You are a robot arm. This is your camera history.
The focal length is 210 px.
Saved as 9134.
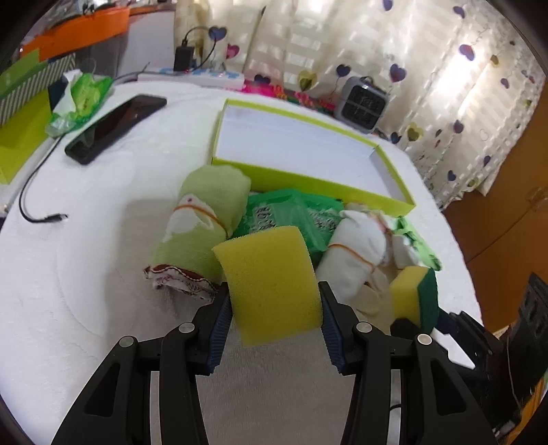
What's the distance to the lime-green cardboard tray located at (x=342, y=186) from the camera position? About 21.1 cm
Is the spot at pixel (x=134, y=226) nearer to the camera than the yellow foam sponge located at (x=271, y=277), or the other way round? The yellow foam sponge located at (x=271, y=277)
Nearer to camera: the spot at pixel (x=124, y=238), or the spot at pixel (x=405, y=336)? The spot at pixel (x=405, y=336)
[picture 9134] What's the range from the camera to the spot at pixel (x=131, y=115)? About 21.0 cm
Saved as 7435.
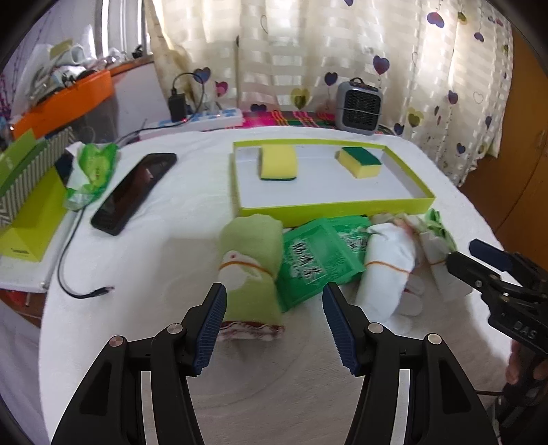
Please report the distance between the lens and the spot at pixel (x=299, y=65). About 42.8 cm
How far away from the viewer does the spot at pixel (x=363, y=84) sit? About 38.1 cm
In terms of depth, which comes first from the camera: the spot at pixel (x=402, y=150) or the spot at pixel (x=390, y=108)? The spot at pixel (x=402, y=150)
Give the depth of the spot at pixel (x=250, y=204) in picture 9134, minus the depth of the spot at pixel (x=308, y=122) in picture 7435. -30.2 cm
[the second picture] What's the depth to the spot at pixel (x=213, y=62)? About 38.8 cm
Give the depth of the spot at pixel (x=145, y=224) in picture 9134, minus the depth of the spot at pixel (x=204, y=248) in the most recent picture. -5.2 cm
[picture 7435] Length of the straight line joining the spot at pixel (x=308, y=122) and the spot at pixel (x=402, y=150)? About 25.0 cm
